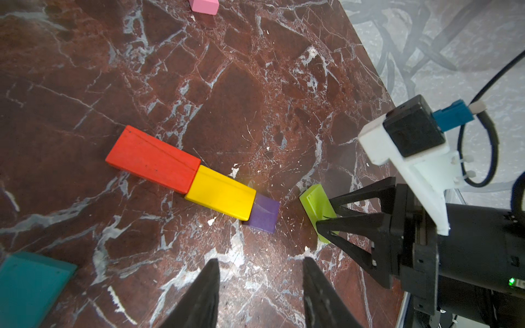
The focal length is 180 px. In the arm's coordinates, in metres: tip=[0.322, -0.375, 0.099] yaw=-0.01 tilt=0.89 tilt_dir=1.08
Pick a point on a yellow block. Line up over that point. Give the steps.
Yellow block: at (222, 194)
Going straight down, the gripper lands at: (214, 248)
Error right in the image ~ 0.000 m
Error up in the image ~ 0.043 m
Image right, in the arm's axes = (cos(yaw), sin(yaw)) = (cos(-0.01), sin(-0.01)) = (1.000, -0.010)
Image up, in the arm's axes = (-sin(yaw), cos(yaw)) = (0.010, 1.000)
Move = error right * image right + error up * image up = 0.000 * (1.000, -0.010) + 0.043 * (0.010, 1.000) = (0.000, 0.043) m
Target = tip + move = (0.322, -0.375) + (0.000, 0.043) = (0.322, -0.332) m
Distance to move = sqrt(0.000**2 + 0.043**2) = 0.043 m
Already lined up (within 0.02 m)? 0.043 >= 0.02, so no
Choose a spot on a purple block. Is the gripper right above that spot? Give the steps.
Purple block: at (262, 212)
Going straight down, the gripper lands at: (214, 248)
Error right in the image ~ 0.042 m
Error up in the image ~ 0.029 m
Image right, in the arm's axes = (cos(yaw), sin(yaw)) = (cos(-0.01), sin(-0.01)) = (1.000, -0.010)
Image up, in the arm's axes = (-sin(yaw), cos(yaw)) = (0.010, 1.000)
Move = error right * image right + error up * image up = 0.042 * (1.000, -0.010) + 0.029 * (0.010, 1.000) = (0.042, 0.029) m
Target = tip + move = (0.322, -0.375) + (0.042, 0.029) = (0.364, -0.346) m
Distance to move = sqrt(0.042**2 + 0.029**2) = 0.051 m
Lined up (within 0.02 m)? 0.051 >= 0.02, so no
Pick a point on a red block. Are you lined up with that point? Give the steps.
Red block: at (153, 158)
Going straight down, the gripper lands at: (214, 248)
Error right in the image ~ -0.058 m
Error up in the image ~ 0.065 m
Image right, in the arm's axes = (cos(yaw), sin(yaw)) = (cos(-0.01), sin(-0.01)) = (1.000, -0.010)
Image up, in the arm's axes = (-sin(yaw), cos(yaw)) = (0.010, 1.000)
Move = error right * image right + error up * image up = -0.058 * (1.000, -0.010) + 0.065 * (0.010, 1.000) = (-0.057, 0.066) m
Target = tip + move = (0.322, -0.375) + (-0.057, 0.066) = (0.265, -0.309) m
Distance to move = sqrt((-0.057)**2 + 0.066**2) = 0.087 m
Lined up (within 0.02 m)? 0.087 >= 0.02, so no
